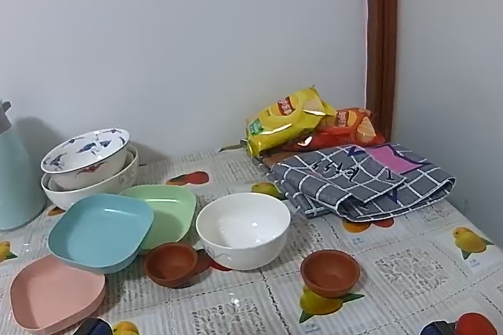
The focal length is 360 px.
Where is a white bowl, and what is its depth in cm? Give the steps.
Position in the image: (241, 228)
Opposite edges: (197, 231), (287, 231)
Apparent span = 287 - 197 = 90 px
Physical span ~ 11.7 cm
Depth = focal length * physical span / apparent span = 360 * 11.7 / 90 = 46.8 cm
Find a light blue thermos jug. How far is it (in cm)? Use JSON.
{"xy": [4, 173], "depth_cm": 52.5}
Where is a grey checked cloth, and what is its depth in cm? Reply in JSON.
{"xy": [374, 170], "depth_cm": 59.8}
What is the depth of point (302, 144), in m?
0.708
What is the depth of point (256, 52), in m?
0.718
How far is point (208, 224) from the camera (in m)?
0.481
